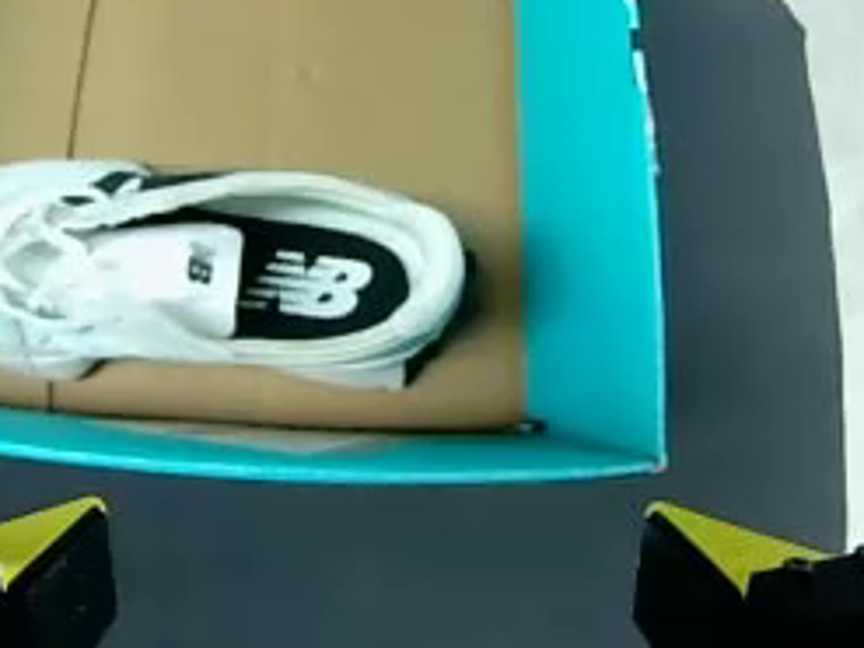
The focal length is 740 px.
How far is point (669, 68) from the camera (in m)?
0.440
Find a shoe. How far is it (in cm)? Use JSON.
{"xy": [50, 267], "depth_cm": 29.6}
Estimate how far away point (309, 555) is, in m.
0.369
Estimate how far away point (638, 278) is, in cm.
26.3
